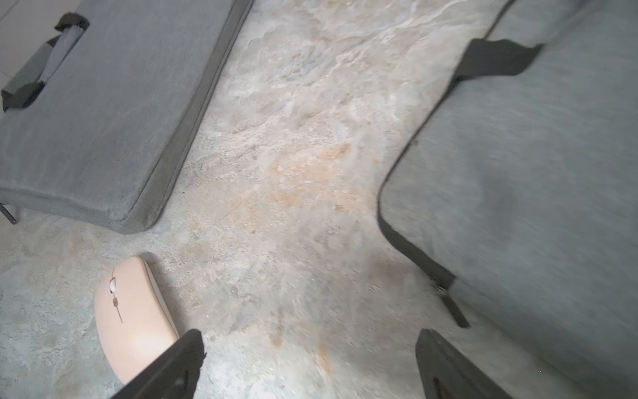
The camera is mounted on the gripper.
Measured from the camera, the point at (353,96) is 25.9 cm away.
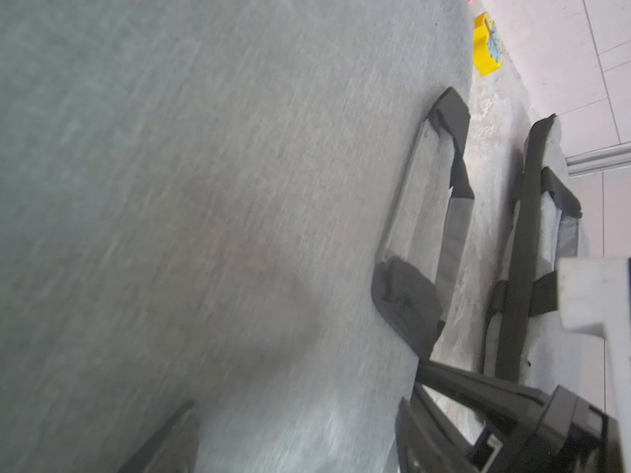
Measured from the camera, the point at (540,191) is 33.0 cm away.
